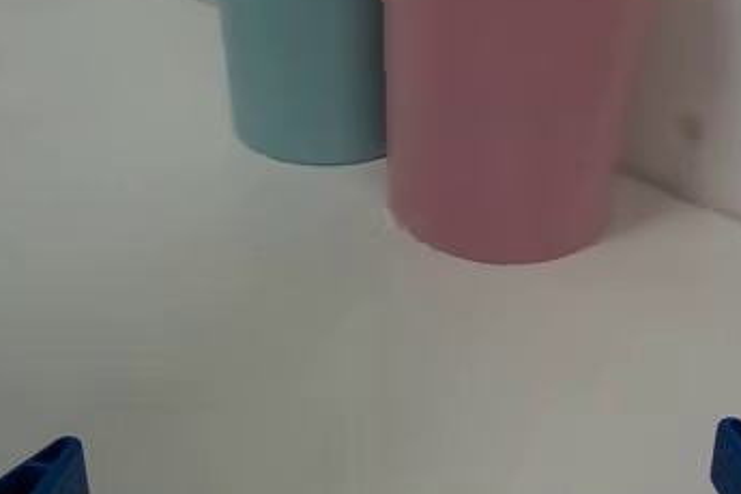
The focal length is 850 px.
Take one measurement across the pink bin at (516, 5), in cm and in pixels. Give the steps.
Real size ≈ 14.2 cm
Opposite edges: (387, 46), (638, 46)
Apparent size = 638 − 387 = 251 px
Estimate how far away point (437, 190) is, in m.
0.511
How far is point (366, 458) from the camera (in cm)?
39.3
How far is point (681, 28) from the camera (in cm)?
53.4
